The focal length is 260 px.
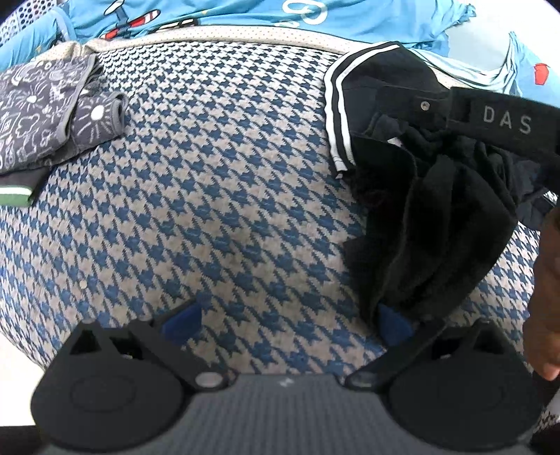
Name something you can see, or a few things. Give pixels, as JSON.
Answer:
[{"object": "crumpled black white-striped garment", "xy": [431, 217]}]

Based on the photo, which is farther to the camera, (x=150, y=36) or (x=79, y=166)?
(x=150, y=36)

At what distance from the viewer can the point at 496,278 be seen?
0.20 m

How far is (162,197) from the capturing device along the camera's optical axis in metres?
0.20

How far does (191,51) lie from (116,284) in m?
0.36

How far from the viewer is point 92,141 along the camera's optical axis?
0.20 meters

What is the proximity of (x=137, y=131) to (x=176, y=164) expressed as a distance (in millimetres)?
81

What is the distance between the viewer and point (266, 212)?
0.674ft

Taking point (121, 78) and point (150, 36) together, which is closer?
point (121, 78)

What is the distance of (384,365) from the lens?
0.214ft

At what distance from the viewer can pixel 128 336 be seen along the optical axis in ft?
0.26

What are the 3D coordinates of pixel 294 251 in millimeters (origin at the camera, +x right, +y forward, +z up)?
(6, 194, -7)

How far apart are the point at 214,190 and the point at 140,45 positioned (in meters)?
0.40

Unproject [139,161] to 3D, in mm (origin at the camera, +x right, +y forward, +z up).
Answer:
(-144, 218, 78)

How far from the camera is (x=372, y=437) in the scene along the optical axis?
0.130 ft

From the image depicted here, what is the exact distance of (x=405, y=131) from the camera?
0.719 ft

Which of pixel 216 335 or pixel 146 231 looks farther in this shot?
pixel 146 231

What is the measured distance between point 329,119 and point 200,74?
0.19 metres
